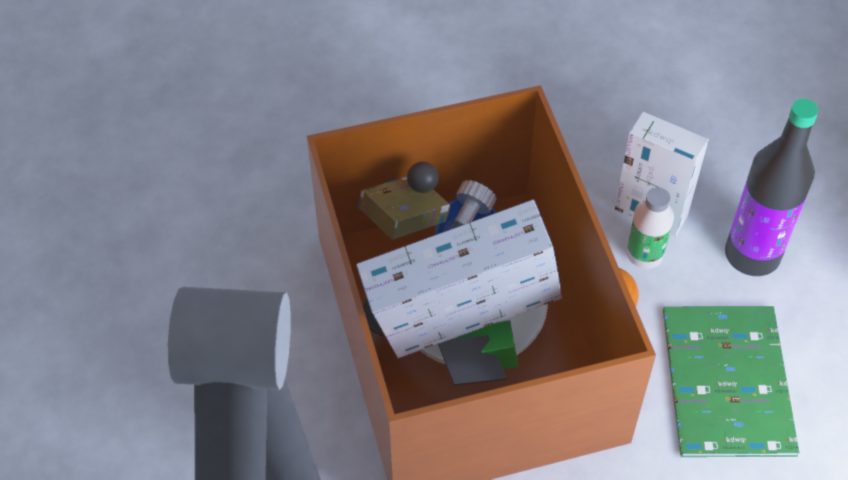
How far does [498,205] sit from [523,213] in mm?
357

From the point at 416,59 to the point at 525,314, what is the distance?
0.474 meters

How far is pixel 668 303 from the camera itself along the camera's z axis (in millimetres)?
1755

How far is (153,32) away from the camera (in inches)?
79.81

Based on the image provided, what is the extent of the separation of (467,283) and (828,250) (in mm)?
592

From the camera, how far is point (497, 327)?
164.7 cm

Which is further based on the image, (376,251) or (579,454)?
(376,251)

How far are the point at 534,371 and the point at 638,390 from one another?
202mm

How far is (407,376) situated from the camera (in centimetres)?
169.2

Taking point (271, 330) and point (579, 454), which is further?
point (579, 454)

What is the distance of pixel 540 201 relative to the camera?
70.35 inches

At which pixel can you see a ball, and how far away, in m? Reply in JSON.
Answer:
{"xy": [422, 177], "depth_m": 1.659}

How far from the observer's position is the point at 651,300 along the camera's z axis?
5.766ft

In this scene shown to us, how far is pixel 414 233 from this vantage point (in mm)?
1815

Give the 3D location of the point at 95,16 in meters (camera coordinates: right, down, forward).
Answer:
(-0.501, -0.341, 2.046)

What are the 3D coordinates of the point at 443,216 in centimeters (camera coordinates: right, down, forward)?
(2.4, -3.0, 168.6)

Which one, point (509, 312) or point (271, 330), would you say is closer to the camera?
point (271, 330)

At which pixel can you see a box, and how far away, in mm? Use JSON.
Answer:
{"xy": [462, 279], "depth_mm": 1464}

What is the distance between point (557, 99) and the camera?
1.950 meters
